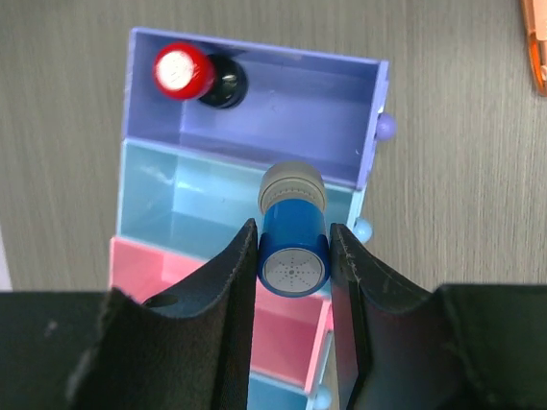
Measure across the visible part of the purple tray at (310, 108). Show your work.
Physical size: about 17.8 cm
Opposite edges: (126, 91), (393, 128)
Size in pixels = sqrt((393 - 126)^2 + (128 - 91)^2) = 270 px
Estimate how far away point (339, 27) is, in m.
0.282
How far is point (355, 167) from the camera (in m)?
0.293
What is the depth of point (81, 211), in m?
0.369
